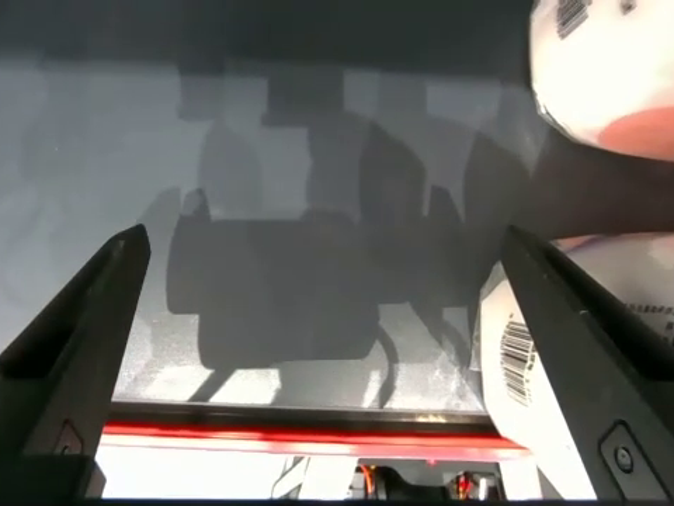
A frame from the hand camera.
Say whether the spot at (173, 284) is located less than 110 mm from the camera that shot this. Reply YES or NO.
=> NO
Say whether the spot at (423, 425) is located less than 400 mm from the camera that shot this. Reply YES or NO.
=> YES
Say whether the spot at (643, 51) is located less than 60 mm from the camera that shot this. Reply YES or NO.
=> NO
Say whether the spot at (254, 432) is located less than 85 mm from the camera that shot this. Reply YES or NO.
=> NO
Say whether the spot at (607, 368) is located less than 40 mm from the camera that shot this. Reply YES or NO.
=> NO
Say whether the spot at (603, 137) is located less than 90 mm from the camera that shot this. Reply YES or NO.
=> NO
